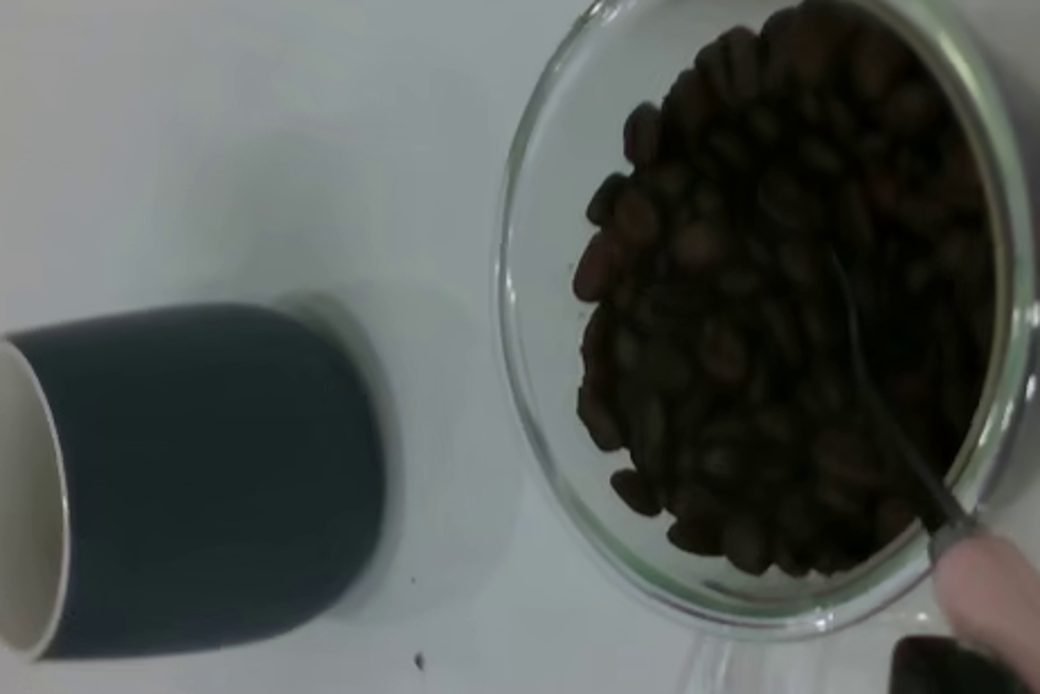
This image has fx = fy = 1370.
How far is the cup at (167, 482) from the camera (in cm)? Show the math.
Real size: about 8.6 cm
Opposite edges: (144, 311), (190, 650)
Size in pixels = sqrt((190 - 144)^2 + (650 - 311)^2) = 342 px
Depth = focal length * real size / size in pixels = 1370 * 8.6 / 342 = 34.5 cm
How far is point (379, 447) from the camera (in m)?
0.362
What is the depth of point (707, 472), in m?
0.186
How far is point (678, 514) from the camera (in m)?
0.190
